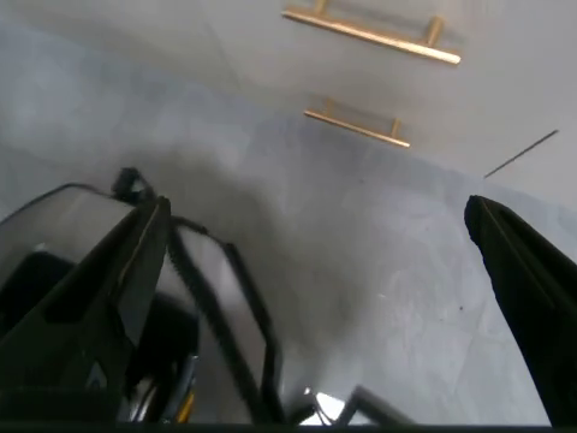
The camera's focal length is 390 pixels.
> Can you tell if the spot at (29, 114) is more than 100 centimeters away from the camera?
No.
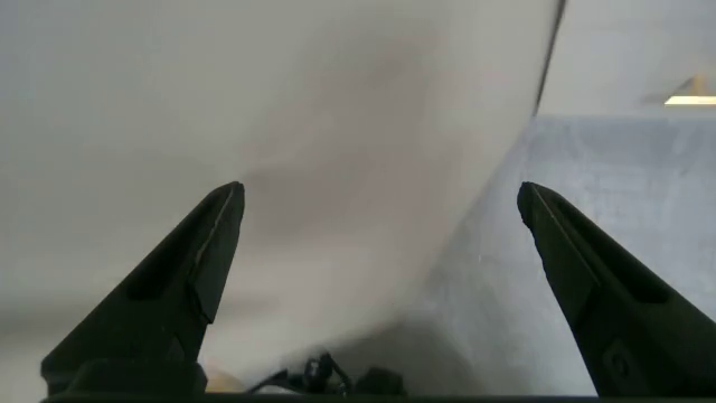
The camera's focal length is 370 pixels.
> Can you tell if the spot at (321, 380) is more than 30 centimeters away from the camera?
Yes.
